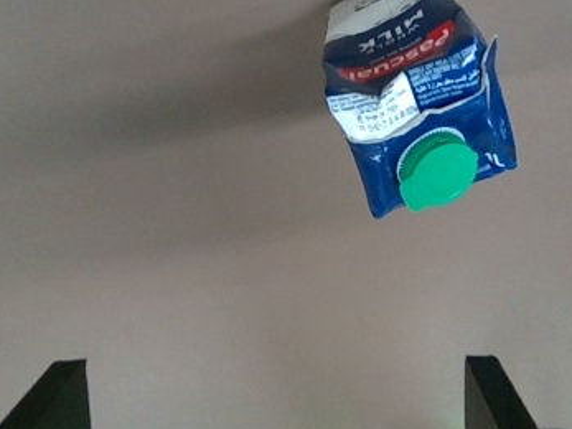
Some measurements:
sideways and up-down TCP shift to the blue milk carton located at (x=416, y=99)	50 mm to the right / 63 mm up
the blue milk carton offset from fingertips along pointing direction	95 mm
